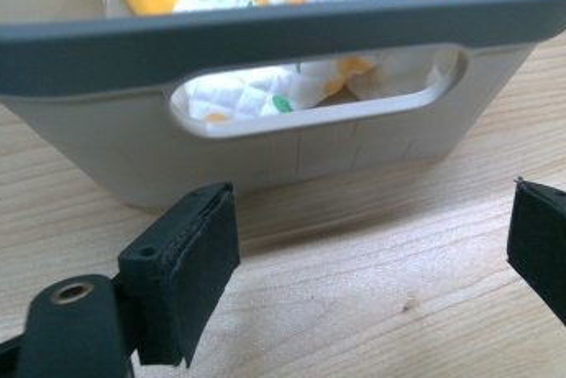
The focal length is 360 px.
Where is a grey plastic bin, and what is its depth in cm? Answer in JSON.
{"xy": [86, 76], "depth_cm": 7.6}
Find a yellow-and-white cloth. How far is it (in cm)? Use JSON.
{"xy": [258, 92], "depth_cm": 15.3}
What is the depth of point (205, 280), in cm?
7.7
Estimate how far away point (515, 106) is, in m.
0.202
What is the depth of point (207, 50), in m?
0.079
